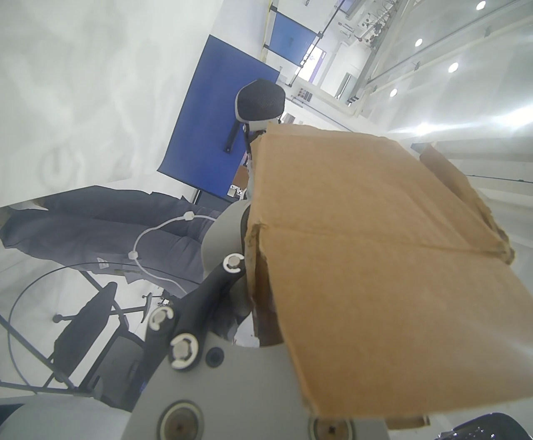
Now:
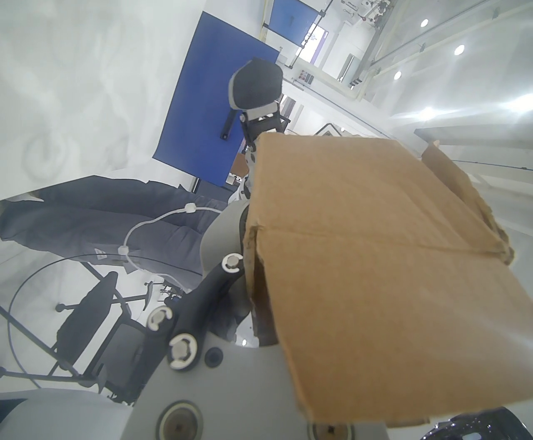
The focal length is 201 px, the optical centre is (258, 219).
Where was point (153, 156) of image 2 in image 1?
[158, 169]
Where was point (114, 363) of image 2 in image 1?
[110, 376]
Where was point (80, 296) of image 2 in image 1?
[79, 307]
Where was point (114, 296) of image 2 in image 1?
[112, 308]
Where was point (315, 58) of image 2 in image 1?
[313, 77]
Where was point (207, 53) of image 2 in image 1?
[212, 73]
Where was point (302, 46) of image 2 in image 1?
[301, 66]
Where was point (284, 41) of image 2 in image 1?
[283, 61]
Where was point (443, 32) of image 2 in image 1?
[437, 50]
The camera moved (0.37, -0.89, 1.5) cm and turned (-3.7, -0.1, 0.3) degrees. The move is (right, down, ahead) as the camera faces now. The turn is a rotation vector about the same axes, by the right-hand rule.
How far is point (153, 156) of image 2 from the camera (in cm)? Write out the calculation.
Same point in image 1: (158, 169)
Lens distortion: small
Corrected for the turn = (158, 169) rotated by (3.7, 0.1, -0.3) degrees = (156, 156)
Shift in x = 156 - 153 = 3 px, too small to triangulate
Estimated depth ~ 51.5 cm
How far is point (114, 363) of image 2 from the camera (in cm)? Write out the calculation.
Same point in image 1: (110, 376)
Lens distortion: too large to triangulate
Estimated depth ~ 114.4 cm
